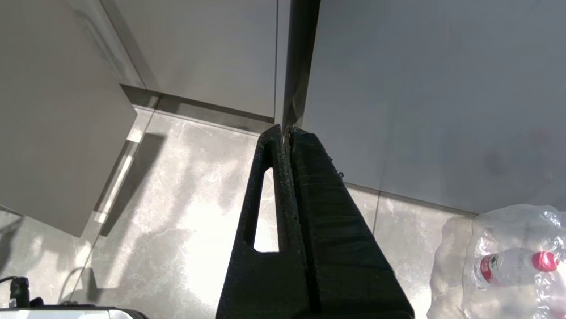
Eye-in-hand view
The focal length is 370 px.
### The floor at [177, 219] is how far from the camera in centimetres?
81.6 cm.

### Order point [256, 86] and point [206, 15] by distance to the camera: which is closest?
Point [206, 15].

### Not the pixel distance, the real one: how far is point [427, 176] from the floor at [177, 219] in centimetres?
53.2 cm.

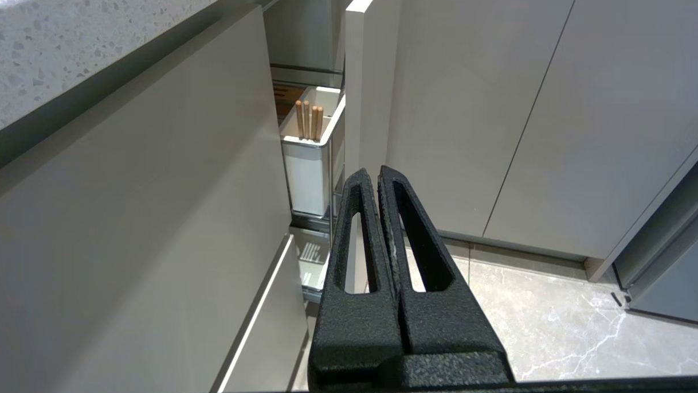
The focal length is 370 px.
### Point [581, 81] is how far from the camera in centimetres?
70.1 cm.

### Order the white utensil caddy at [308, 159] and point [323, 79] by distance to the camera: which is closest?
The white utensil caddy at [308, 159].

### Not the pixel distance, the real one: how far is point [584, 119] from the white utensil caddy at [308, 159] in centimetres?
56.9 cm.

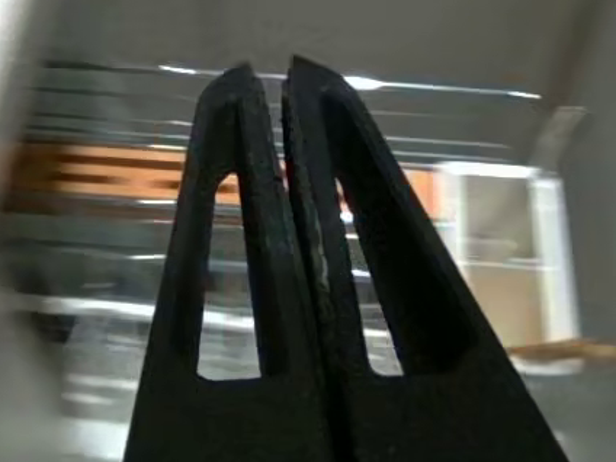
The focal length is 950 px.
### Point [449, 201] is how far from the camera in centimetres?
70.3 cm.

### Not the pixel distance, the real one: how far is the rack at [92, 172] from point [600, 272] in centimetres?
36.2 cm.

